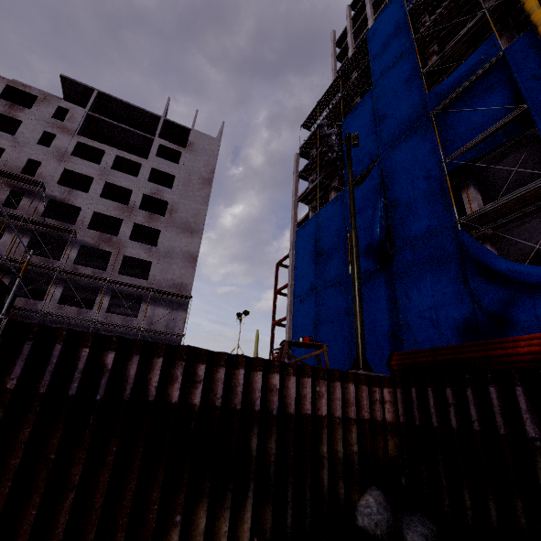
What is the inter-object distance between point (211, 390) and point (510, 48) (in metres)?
20.6

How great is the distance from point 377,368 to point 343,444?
10117 mm

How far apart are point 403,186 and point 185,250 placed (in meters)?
23.4

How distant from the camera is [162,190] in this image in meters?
34.5

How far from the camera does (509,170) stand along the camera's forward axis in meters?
16.3

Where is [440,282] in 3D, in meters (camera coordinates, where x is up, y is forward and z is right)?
(-0.59, 14.98, 8.54)

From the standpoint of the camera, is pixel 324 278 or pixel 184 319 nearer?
pixel 324 278

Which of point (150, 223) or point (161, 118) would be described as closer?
point (150, 223)

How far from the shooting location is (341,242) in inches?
921

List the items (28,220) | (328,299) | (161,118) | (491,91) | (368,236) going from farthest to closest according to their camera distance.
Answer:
1. (161,118)
2. (28,220)
3. (328,299)
4. (368,236)
5. (491,91)

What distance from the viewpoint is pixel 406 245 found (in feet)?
57.3

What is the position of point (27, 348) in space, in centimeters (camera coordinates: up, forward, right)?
(-151, 557, -471)

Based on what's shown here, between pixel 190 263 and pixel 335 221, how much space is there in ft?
55.7

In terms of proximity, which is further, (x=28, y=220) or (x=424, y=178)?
(x=28, y=220)

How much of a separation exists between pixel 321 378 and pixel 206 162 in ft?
120

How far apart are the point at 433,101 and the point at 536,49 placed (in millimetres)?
5269

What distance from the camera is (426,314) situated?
15.3 m

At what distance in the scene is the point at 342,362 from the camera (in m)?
19.9

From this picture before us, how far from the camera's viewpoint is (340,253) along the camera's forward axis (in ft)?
76.0

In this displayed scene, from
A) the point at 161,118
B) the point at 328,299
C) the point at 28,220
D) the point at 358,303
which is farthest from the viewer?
the point at 161,118

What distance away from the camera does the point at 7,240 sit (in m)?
25.8

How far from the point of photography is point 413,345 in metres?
15.5

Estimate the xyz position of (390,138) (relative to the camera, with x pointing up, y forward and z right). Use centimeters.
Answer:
(947, 2117, 860)
